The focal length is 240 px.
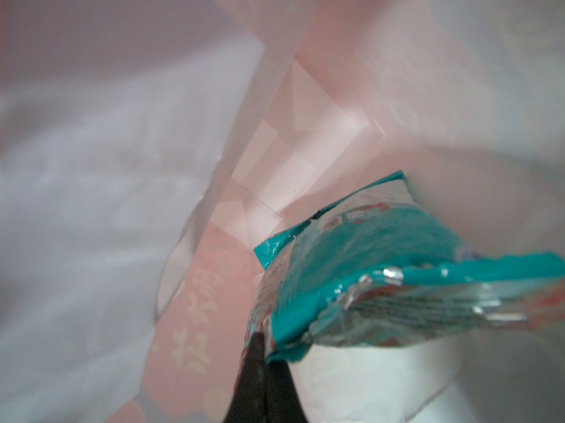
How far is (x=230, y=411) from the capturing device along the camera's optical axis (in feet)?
0.20

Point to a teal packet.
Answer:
(385,249)

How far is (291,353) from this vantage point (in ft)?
0.27

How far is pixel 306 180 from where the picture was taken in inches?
11.44

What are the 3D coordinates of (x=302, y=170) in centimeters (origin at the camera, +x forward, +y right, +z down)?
(29.8, 2.3, -4.8)

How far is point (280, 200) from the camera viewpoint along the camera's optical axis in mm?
311

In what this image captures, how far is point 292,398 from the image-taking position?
2.51 inches

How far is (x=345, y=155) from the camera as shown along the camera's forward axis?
0.863 feet

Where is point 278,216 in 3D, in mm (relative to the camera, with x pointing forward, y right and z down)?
(305, -6, 6)

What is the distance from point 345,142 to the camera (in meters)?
0.27

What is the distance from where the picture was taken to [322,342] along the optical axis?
8.5cm
